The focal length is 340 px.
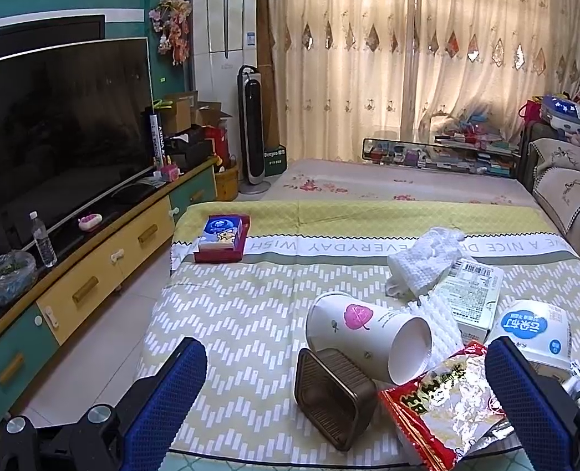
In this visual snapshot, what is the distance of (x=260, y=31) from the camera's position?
2.54m

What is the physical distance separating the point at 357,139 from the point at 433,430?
2.99 meters

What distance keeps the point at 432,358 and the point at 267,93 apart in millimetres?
2881

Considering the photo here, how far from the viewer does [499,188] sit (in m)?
2.12

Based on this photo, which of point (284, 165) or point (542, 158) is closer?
point (542, 158)

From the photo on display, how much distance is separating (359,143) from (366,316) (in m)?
2.90

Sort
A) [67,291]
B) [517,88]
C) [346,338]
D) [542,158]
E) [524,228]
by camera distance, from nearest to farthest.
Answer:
[346,338], [524,228], [67,291], [542,158], [517,88]

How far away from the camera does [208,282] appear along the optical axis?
437 mm

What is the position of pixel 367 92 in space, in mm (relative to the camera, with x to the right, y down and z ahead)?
(659, -1281, 2800)

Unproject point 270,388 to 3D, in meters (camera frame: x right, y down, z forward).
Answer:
(-0.021, 0.138, 0.290)

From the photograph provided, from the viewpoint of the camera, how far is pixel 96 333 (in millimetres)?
1347

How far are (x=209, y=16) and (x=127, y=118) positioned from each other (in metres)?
1.11

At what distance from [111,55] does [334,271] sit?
1891mm

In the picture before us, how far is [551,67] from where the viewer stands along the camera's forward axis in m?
2.02

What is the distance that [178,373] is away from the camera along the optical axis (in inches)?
3.63

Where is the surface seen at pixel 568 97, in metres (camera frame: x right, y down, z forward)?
(2.268, -1.221, 1.971)

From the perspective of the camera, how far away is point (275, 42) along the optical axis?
106.77 inches

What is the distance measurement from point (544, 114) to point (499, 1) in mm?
1082

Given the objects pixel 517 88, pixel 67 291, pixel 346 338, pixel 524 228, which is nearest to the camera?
pixel 346 338

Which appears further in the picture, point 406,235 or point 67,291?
point 67,291

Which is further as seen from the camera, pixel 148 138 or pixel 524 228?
pixel 148 138

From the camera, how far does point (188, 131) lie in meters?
2.17

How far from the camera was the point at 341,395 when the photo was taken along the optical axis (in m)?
0.22
